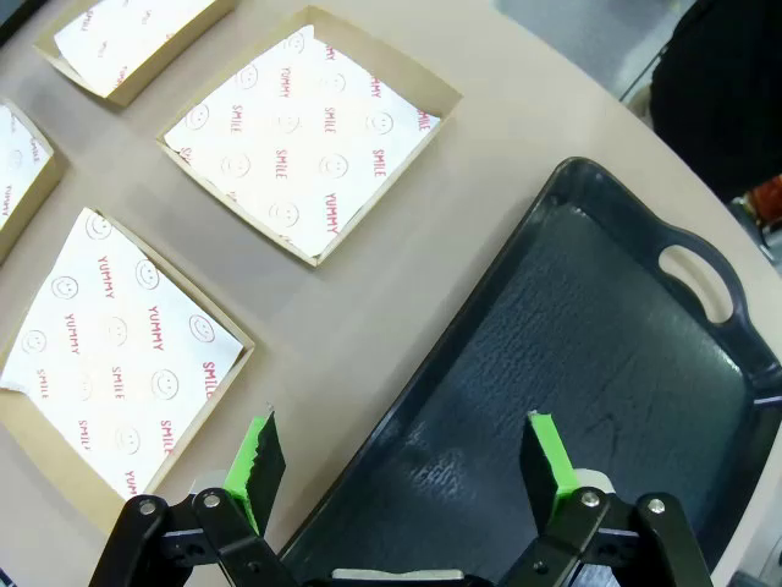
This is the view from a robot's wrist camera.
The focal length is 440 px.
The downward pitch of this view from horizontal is 78 deg.
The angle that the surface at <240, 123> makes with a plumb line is 89 deg.
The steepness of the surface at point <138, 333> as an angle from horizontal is 4 deg.
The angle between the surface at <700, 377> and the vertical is 88 deg.
